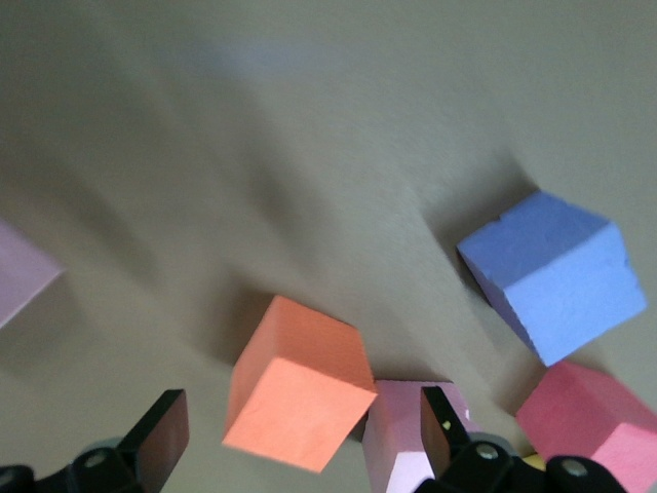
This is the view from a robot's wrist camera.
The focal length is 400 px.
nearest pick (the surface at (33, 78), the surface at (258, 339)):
The surface at (33, 78).
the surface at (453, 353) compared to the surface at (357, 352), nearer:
The surface at (357, 352).
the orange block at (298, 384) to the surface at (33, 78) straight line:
191 millimeters.
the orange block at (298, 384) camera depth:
196 millimeters.
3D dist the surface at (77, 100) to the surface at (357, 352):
195 millimeters.
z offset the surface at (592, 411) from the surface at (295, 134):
48 millimeters.
